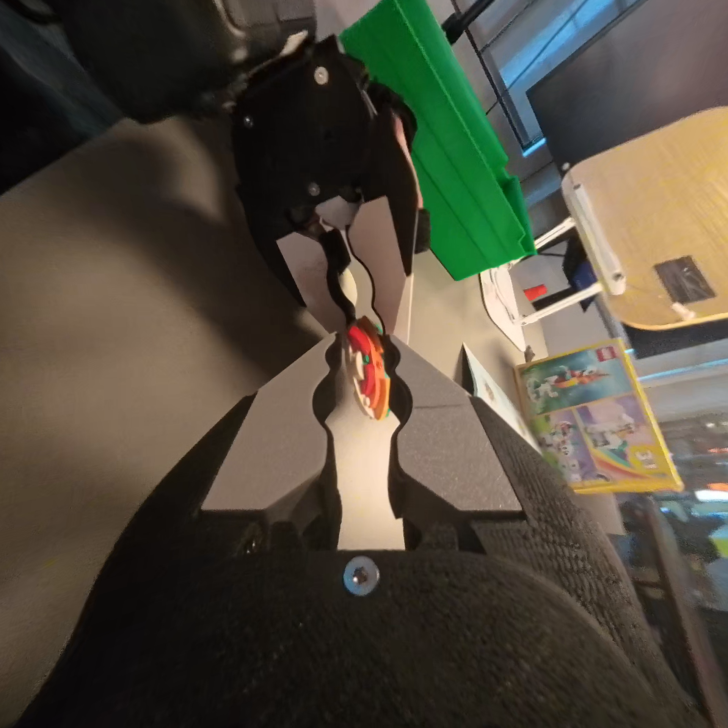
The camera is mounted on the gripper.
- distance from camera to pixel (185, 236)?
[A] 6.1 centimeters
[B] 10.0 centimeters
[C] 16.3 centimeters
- C
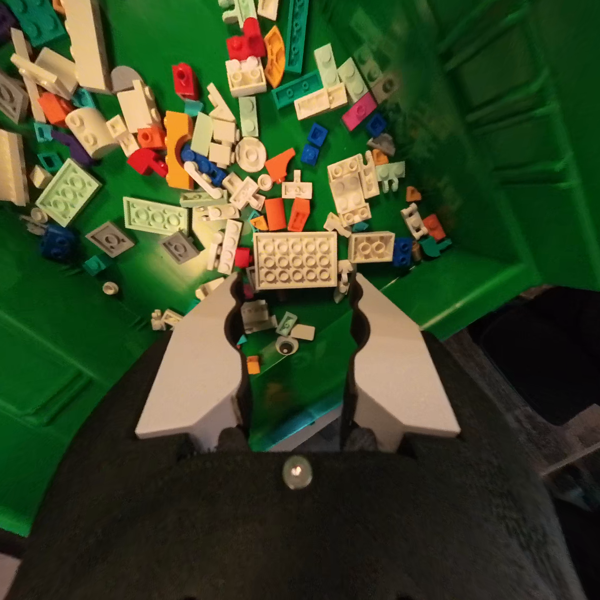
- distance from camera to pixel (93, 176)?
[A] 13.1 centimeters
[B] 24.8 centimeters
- A
